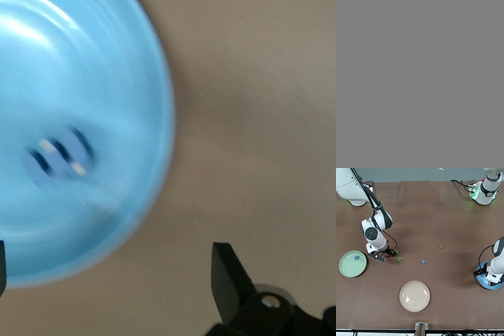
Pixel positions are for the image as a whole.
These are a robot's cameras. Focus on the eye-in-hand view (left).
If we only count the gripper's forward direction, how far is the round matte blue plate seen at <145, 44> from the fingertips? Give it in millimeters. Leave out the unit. 15
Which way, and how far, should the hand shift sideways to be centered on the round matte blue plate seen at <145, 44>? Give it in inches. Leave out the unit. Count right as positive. +0.7
